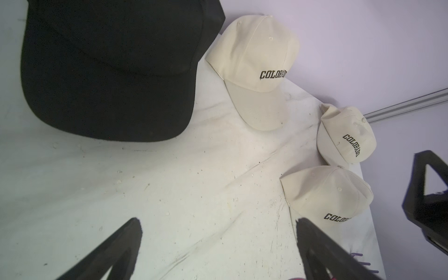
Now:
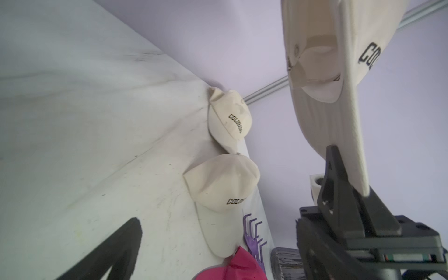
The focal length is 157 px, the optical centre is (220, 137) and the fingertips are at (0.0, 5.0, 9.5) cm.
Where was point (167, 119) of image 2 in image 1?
[282, 135]
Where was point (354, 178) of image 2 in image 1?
out of view
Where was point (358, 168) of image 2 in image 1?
out of view
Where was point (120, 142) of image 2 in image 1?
[251, 150]
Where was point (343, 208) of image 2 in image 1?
out of view
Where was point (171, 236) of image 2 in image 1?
[278, 235]
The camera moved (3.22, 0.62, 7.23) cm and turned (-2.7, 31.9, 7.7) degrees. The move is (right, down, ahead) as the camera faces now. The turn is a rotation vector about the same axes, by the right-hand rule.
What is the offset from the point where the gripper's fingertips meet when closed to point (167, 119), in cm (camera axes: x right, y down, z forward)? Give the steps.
In image 1: (282, 135)
Lens distortion: small
With the camera's turn undone = (282, 135) rotated by (2.7, -31.9, -7.7) degrees = (190, 126)
Disparity in x = 190 − 167 = 23 px
Pixels from centre = 190 − 220 = -30 px
Depth = (focal length × move right − pixels from centre × move ahead) / disparity = (157 × 3.22 − (-30) × 7.23) / 23 = (505.54 − (-216.9)) / 23 = 722.44 / 23 = 31.4 cm
Right of the camera ≈ -10.5 cm
Down from the camera ≈ -3.4 cm
Offset = (right, down, depth) − fingertips = (-10.5, -3.4, 31.4) − (0.0, 5.0, 9.5) = (-10.5, -8.4, 21.9) cm
If I closed now, would that point be between the fingertips? no
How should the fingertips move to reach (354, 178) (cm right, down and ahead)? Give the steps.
In image 1: out of view, so can't triangulate
Depth by eye ≈ 14.8 cm
Right of the camera ≈ 12.7 cm
Down from the camera ≈ 3.6 cm
Offset = (right, down, depth) − fingertips = (12.7, 3.6, 14.8) − (0.0, 5.0, 9.5) = (12.7, -1.4, 5.3) cm
If I closed now, would that point be between the fingertips? no
